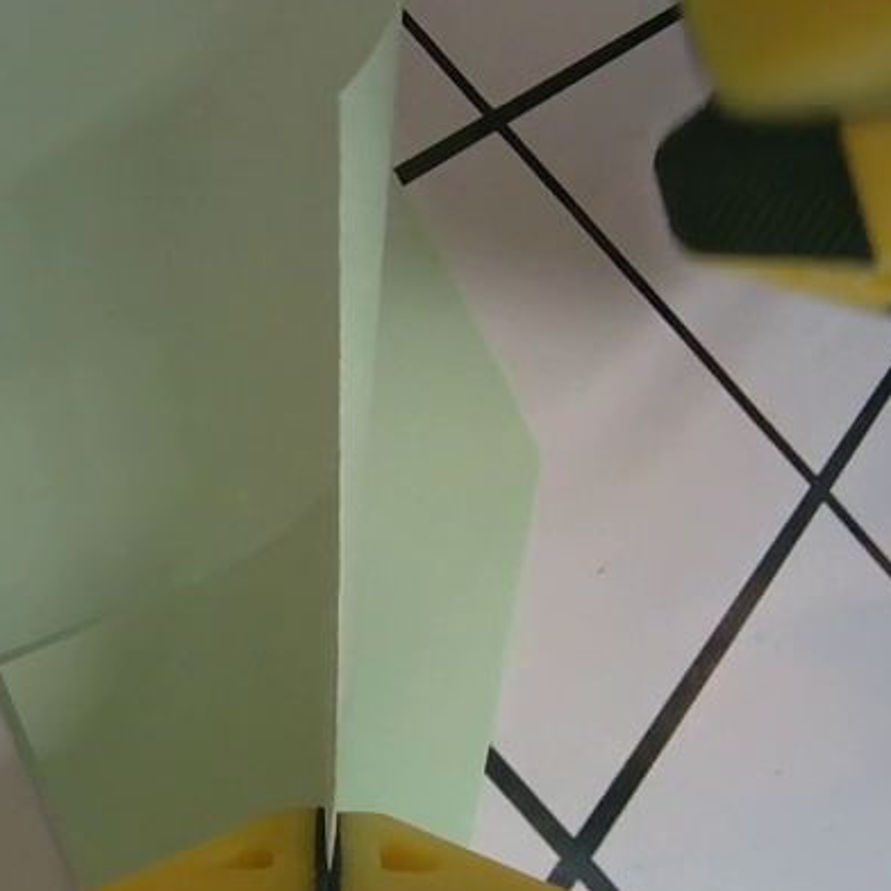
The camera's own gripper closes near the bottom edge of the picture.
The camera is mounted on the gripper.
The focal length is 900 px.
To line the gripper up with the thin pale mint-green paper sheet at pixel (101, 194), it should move 0.035 meters to the left and 0.057 meters up.
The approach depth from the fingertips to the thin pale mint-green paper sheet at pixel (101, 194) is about 0.079 meters.
